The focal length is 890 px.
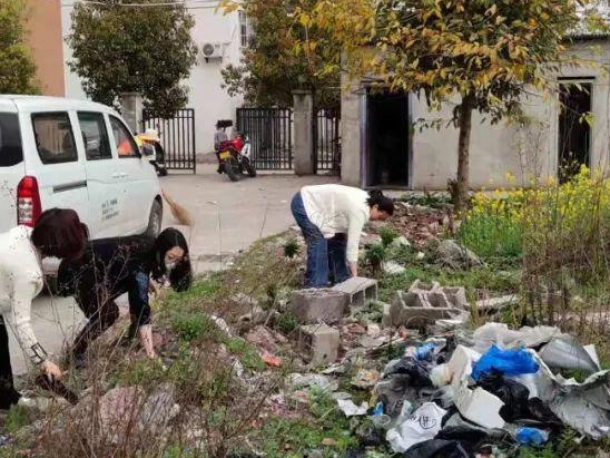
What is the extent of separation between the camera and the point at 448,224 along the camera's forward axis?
1081cm

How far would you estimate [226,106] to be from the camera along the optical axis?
33.5 metres

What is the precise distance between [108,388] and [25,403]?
816 mm

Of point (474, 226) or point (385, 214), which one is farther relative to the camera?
point (474, 226)

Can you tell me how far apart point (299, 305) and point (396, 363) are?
1.74 metres

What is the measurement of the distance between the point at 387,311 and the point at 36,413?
10.7ft

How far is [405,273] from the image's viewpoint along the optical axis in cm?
836

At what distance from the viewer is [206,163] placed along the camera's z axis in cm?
3000

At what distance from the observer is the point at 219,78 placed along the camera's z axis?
33466 mm

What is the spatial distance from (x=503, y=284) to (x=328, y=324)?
192 cm

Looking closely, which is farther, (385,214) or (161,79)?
(161,79)

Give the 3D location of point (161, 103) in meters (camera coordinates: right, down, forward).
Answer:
(-3.97, -3.49, 24.60)

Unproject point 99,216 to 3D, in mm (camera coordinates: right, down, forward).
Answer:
(-1979, -118, 8548)

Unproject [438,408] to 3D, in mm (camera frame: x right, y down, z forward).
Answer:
(668, 900, 4468)

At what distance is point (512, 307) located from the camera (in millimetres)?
6196

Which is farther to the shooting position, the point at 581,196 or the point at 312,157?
the point at 312,157

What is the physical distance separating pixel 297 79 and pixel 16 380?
2151 centimetres

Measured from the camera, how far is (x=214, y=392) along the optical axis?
13.1ft

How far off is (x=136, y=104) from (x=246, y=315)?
16.8m

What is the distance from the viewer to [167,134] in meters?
29.8

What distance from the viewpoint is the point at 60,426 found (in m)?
3.21

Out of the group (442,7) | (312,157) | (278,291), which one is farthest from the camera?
(312,157)

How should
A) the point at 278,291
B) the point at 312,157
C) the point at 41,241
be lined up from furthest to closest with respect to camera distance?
the point at 312,157 > the point at 278,291 > the point at 41,241
